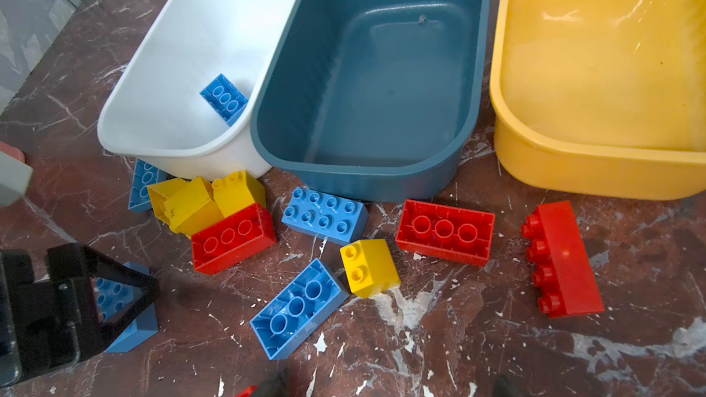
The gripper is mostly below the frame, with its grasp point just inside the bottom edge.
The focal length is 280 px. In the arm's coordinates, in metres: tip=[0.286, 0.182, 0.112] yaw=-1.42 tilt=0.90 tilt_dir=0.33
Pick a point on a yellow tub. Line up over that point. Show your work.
Yellow tub: at (600, 178)
Where the gripper would land: (421, 372)
Offset right in the picture ~ 0.118 m
Offset up in the picture ~ 0.103 m
Picture right, in the arm's axes = (cos(yaw), sin(yaw)) = (cos(-1.42), sin(-1.42)) = (0.150, -0.989)
Picture up, in the arm's axes = (-sin(yaw), cos(yaw)) = (0.989, 0.150)
Move = offset right * picture right + offset up * picture up = 0.118 * (0.150, -0.989) + 0.103 * (0.989, 0.150) = (0.120, -0.101) m
Target = tip + move = (0.286, 0.182) + (0.120, -0.101) = (0.406, 0.081) m
Distance to move = sqrt(0.120**2 + (-0.101)**2) = 0.157 m
Lined up to begin with (within 0.02 m)? 0.157 >= 0.02, so no
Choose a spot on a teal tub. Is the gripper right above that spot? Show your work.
Teal tub: at (355, 178)
Where the gripper would land: (421, 372)
Offset right in the picture ~ -0.034 m
Offset up in the picture ~ 0.111 m
Picture right, in the arm's axes = (cos(yaw), sin(yaw)) = (cos(-1.42), sin(-1.42)) = (0.150, -0.989)
Picture up, in the arm's axes = (-sin(yaw), cos(yaw)) = (0.989, 0.150)
Move = offset right * picture right + offset up * picture up = -0.034 * (0.150, -0.989) + 0.111 * (0.989, 0.150) = (0.105, 0.050) m
Target = tip + move = (0.286, 0.182) + (0.105, 0.050) = (0.391, 0.232) m
Distance to move = sqrt(0.105**2 + 0.050**2) = 0.116 m
Lined up (within 0.02 m)? 0.116 >= 0.02, so no
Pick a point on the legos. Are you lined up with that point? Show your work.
Legos: at (325, 214)
Where the gripper would land: (421, 372)
Offset right in the picture ~ -0.071 m
Offset up in the picture ~ 0.106 m
Picture right, in the arm's axes = (cos(yaw), sin(yaw)) = (cos(-1.42), sin(-1.42)) = (0.150, -0.989)
Picture up, in the arm's axes = (-sin(yaw), cos(yaw)) = (0.989, 0.150)
Move = offset right * picture right + offset up * picture up = -0.071 * (0.150, -0.989) + 0.106 * (0.989, 0.150) = (0.094, 0.086) m
Target = tip + move = (0.286, 0.182) + (0.094, 0.086) = (0.380, 0.268) m
Distance to move = sqrt(0.094**2 + 0.086**2) = 0.127 m
Lined up (within 0.02 m)? 0.127 >= 0.02, so no
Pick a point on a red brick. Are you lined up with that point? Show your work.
Red brick: at (233, 238)
Where the gripper would land: (421, 372)
Offset right in the picture ~ -0.149 m
Offset up in the picture ~ 0.090 m
Picture right, in the arm's axes = (cos(yaw), sin(yaw)) = (cos(-1.42), sin(-1.42)) = (0.150, -0.989)
Picture up, in the arm's axes = (-sin(yaw), cos(yaw)) = (0.989, 0.150)
Move = offset right * picture right + offset up * picture up = -0.149 * (0.150, -0.989) + 0.090 * (0.989, 0.150) = (0.067, 0.161) m
Target = tip + move = (0.286, 0.182) + (0.067, 0.161) = (0.353, 0.343) m
Distance to move = sqrt(0.067**2 + 0.161**2) = 0.174 m
Lined up (within 0.02 m)? 0.174 >= 0.02, so no
